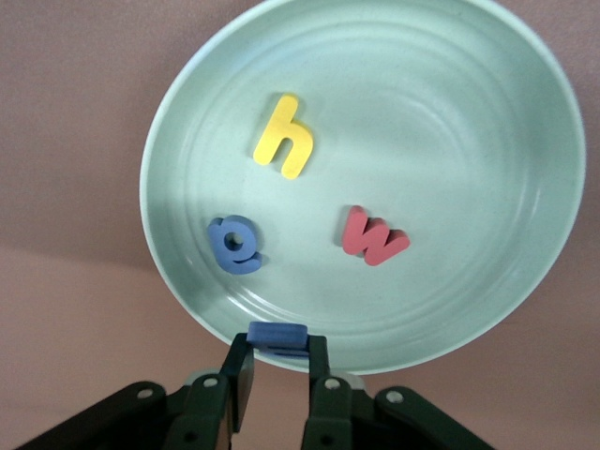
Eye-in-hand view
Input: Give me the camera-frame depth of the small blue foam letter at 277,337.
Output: About 14.2 centimeters.
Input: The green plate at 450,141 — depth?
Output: The camera is 17.0 centimeters from the green plate at 450,141.
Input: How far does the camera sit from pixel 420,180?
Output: Estimated at 18.0 centimeters.
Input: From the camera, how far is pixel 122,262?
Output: About 21.1 centimeters from the camera.
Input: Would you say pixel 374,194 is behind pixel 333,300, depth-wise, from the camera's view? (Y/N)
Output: N
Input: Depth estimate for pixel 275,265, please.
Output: It's 20.5 centimeters away.
